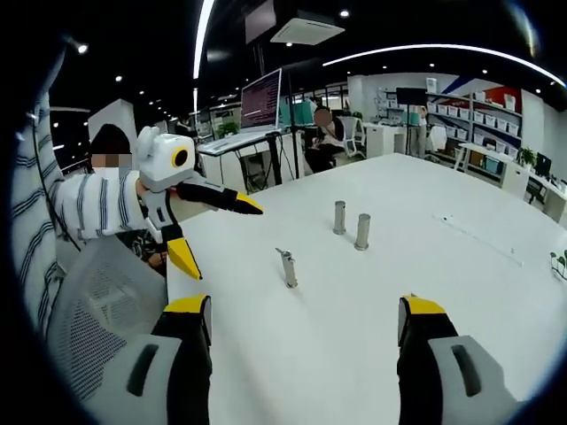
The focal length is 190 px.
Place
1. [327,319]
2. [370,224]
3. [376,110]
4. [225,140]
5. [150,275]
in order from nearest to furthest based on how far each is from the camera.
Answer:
[327,319], [150,275], [370,224], [225,140], [376,110]

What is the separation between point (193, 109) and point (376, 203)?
19.543ft

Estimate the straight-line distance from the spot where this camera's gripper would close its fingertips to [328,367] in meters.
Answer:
0.11

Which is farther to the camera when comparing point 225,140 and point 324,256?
point 225,140

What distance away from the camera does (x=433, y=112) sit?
10.900 ft

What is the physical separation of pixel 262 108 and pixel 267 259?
606mm

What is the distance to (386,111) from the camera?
14.732 feet

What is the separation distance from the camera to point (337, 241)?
34.5 centimetres

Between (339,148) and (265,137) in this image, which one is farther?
(339,148)

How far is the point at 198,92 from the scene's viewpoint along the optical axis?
4.04m

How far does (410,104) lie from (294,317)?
3.87m

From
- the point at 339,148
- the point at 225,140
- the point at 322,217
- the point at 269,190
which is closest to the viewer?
the point at 322,217

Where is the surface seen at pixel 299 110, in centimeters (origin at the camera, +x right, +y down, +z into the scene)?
(4.1, -104.4, 163.3)

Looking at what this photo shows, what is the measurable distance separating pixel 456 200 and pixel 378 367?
21.38 inches

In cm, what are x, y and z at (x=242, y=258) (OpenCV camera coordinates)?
(-9.8, 7.6, 33.0)

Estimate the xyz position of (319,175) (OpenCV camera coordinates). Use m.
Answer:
(0.087, -0.150, 0.674)

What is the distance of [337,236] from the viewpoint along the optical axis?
35.8 centimetres

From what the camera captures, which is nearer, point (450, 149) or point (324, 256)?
point (324, 256)

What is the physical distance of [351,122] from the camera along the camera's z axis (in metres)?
2.65

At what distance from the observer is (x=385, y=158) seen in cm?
84.7

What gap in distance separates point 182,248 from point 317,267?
0.21m

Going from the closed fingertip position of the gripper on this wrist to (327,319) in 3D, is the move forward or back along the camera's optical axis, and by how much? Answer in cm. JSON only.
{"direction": "forward", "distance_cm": 8.6}

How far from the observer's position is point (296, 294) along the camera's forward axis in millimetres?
252

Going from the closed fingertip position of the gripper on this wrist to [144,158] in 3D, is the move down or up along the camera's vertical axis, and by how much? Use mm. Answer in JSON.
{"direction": "up", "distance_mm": 134}

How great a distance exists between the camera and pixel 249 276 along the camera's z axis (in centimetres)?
29.0

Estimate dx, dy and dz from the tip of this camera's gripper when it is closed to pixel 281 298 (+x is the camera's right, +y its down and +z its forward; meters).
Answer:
(-0.024, 0.054, 0.122)

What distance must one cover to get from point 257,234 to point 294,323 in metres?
0.22
